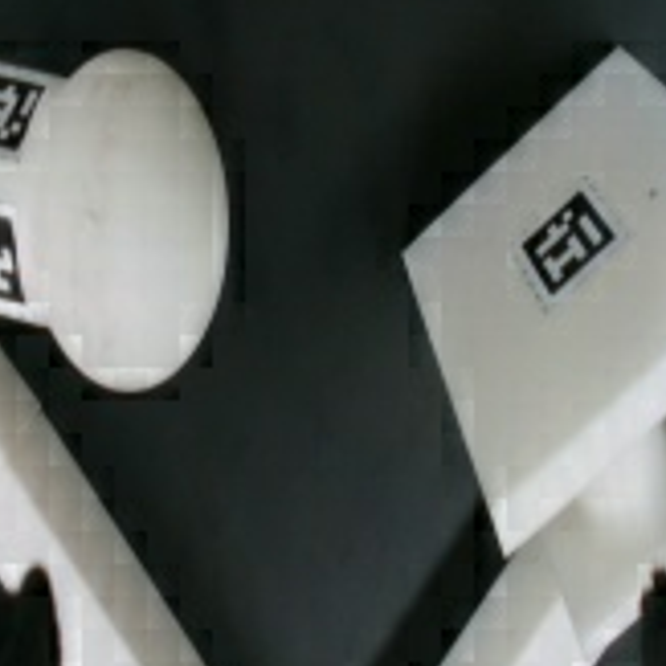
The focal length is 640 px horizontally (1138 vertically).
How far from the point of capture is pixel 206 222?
19.3 cm

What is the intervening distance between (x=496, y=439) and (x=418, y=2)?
0.098m

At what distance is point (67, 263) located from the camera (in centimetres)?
17.9

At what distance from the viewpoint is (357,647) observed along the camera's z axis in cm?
26.3

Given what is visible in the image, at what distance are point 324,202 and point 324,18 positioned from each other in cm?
3.7

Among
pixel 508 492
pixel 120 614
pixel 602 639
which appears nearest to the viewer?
pixel 508 492

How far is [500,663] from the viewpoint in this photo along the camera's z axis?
0.236 metres

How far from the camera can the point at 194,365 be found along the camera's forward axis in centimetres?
24.3

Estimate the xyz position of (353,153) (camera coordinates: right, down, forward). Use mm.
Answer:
(7, -37, 234)

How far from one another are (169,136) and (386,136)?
8.3 cm

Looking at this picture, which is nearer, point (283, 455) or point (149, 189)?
point (149, 189)

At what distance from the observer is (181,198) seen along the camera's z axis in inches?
7.29

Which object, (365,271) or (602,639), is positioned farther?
(365,271)

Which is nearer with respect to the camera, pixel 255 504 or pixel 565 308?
pixel 565 308

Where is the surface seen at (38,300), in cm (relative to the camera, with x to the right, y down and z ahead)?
(-8.8, -0.5, 19.1)

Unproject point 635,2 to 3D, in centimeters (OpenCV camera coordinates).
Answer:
(10.7, -6.6, 22.9)

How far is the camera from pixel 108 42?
22.4 cm

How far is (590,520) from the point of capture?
0.213 metres

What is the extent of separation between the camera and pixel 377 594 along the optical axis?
26.0 cm

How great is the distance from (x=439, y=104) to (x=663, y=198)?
7.8 centimetres

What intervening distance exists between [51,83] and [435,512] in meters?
0.163

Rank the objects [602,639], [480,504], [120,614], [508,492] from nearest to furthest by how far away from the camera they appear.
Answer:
[508,492]
[602,639]
[120,614]
[480,504]
